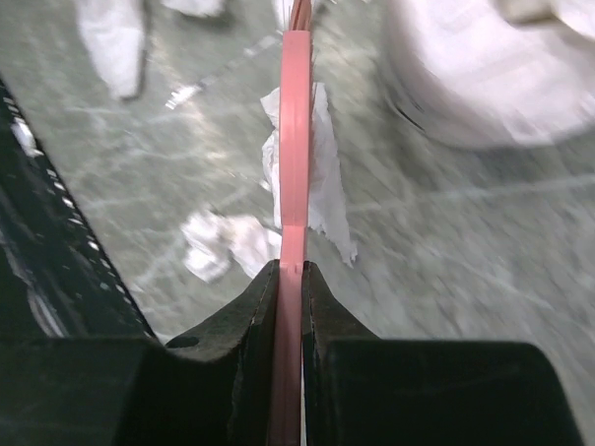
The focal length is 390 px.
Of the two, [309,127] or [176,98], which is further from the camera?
[176,98]

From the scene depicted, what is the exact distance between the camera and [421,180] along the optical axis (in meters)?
0.26

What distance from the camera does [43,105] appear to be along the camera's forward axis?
29.0 centimetres

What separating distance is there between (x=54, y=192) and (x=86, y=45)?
0.364 feet

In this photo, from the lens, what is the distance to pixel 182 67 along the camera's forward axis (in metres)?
0.27

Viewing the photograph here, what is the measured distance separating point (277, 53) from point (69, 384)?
26.7cm

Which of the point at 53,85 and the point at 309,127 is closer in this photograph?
the point at 309,127

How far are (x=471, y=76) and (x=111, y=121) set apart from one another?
0.807 ft

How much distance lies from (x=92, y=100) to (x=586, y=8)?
0.967 feet

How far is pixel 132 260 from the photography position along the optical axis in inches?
11.63

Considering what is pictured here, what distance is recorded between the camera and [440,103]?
0.534ft

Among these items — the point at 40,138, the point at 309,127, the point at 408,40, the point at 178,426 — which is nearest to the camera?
the point at 178,426

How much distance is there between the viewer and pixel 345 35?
258mm

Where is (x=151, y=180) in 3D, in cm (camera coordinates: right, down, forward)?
(-10.7, -3.1, 28.6)

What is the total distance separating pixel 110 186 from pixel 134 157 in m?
0.03

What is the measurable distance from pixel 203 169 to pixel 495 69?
0.20m

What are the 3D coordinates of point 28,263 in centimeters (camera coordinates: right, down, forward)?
(-20.9, 3.1, 30.3)

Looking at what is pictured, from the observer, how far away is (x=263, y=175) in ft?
0.91

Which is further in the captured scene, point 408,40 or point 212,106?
point 212,106

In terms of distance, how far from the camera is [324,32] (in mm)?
260

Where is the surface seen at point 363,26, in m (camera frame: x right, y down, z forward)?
(0.044, -0.132, 0.256)

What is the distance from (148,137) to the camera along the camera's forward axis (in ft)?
0.93

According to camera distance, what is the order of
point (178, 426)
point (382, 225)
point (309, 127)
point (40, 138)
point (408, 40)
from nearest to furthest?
point (178, 426) → point (309, 127) → point (408, 40) → point (382, 225) → point (40, 138)
